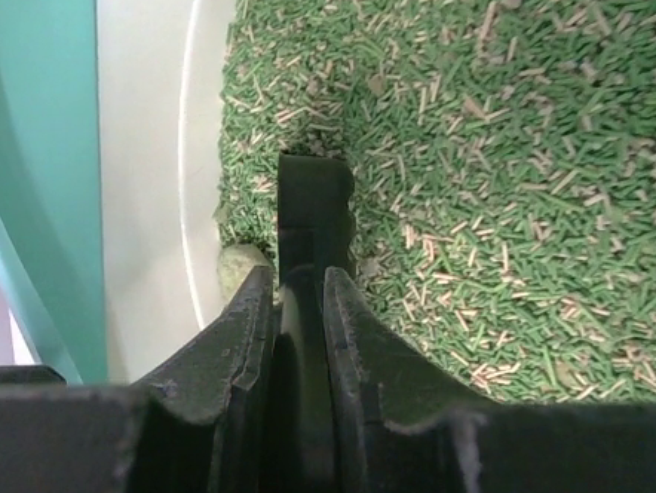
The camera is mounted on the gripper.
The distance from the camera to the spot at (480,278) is 21.5 centimetres.
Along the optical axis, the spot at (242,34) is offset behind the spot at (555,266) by 8.4 centimetres.
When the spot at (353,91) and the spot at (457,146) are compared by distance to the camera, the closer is the spot at (457,146).
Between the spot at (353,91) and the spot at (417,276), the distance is 8.2 centimetres.
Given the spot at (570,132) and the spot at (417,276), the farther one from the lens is the spot at (417,276).
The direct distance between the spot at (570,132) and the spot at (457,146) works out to 4.2 centimetres.
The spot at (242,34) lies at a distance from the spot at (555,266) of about 18.1 centimetres.
